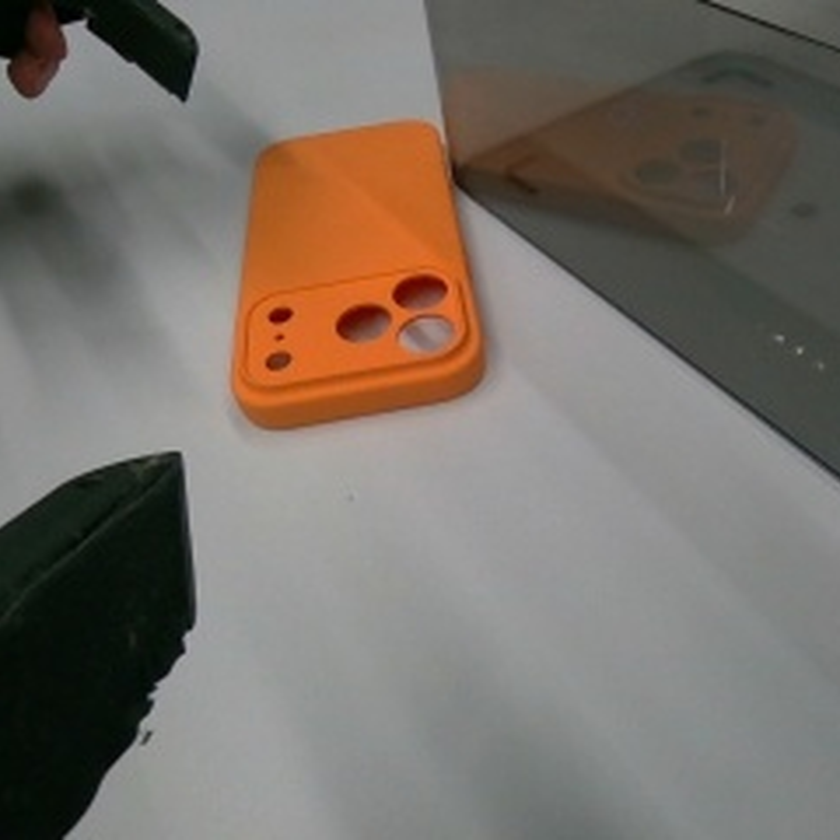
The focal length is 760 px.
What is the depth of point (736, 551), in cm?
18.2
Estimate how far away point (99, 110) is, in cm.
37.7
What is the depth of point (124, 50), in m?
0.263
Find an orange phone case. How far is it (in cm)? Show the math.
Position in the image: (355, 323)
Endpoints: (244, 290), (462, 254)
Apparent span = √((462 − 244)² + (290 − 254)²) = 221 px
Actual span ≈ 7.2 cm
Distance = focal length × actual span ÷ apparent span = 760 × 7.2 ÷ 221 = 24.8 cm
